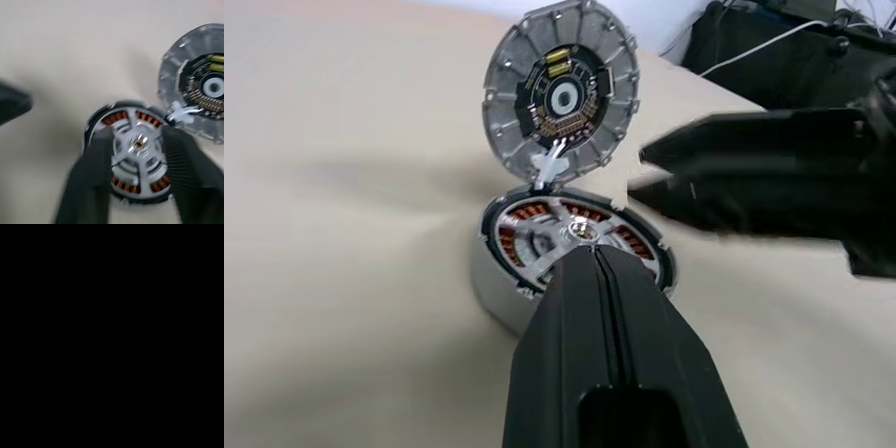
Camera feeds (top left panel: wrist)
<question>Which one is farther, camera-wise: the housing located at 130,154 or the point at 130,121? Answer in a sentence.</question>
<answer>The more distant is the point at 130,121.</answer>
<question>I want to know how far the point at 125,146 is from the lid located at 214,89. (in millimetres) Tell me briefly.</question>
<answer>Best guess: 83mm.</answer>
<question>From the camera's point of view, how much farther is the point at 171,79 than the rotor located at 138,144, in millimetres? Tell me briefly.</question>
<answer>22mm, approximately.</answer>
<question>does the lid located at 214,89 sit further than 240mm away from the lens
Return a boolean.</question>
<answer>false</answer>
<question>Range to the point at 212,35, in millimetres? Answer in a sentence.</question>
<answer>That's 124mm.</answer>
